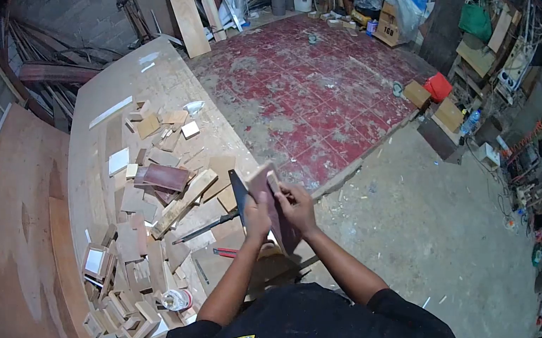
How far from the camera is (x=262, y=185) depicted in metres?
0.53

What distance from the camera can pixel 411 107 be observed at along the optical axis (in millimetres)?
1919

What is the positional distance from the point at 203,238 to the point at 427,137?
2072 mm

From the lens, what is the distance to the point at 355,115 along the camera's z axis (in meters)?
1.83

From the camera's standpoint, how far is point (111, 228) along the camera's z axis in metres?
0.76

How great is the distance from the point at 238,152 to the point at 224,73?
1654 mm

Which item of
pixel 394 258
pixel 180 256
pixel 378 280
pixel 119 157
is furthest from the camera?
pixel 394 258

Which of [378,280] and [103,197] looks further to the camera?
[103,197]

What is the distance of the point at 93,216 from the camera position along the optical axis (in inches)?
32.97

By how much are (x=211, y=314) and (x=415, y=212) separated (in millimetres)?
1792

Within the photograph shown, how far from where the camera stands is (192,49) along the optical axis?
7.980 feet

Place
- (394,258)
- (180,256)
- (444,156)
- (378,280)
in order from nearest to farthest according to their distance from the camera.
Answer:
(378,280) < (180,256) < (394,258) < (444,156)

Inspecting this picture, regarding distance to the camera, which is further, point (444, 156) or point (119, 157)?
point (444, 156)

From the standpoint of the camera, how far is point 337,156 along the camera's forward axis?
165.2cm

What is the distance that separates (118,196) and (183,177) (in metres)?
0.42

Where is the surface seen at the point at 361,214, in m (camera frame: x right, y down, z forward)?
(0.704, 0.349, 1.556)

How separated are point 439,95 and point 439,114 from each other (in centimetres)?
58.5

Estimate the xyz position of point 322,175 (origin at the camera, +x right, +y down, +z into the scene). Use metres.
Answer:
(0.380, 0.048, 1.587)

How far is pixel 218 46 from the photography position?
255.9 centimetres

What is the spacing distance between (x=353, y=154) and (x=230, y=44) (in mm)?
2183

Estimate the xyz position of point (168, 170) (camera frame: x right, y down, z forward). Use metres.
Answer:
(-0.451, 0.008, 0.885)

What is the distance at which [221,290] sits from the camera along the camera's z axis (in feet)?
1.38

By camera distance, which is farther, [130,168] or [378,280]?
[130,168]
